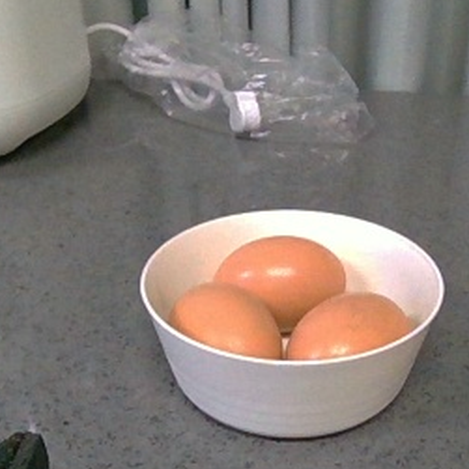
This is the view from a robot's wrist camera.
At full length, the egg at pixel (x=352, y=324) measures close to 1.8 inches.
